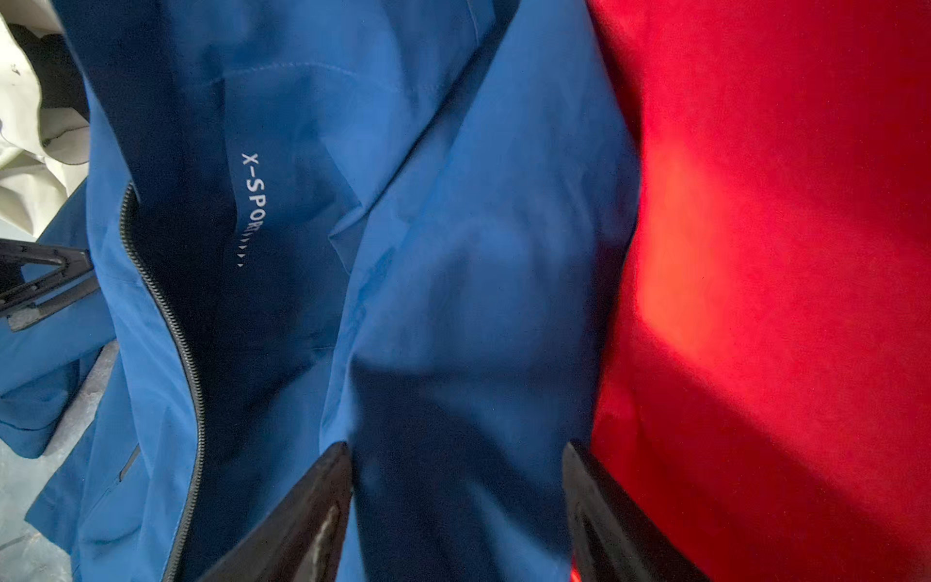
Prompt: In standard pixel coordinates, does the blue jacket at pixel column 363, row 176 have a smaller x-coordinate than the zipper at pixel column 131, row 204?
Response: no

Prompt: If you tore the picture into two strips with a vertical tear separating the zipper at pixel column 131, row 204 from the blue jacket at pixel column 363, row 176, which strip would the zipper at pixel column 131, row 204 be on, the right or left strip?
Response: left

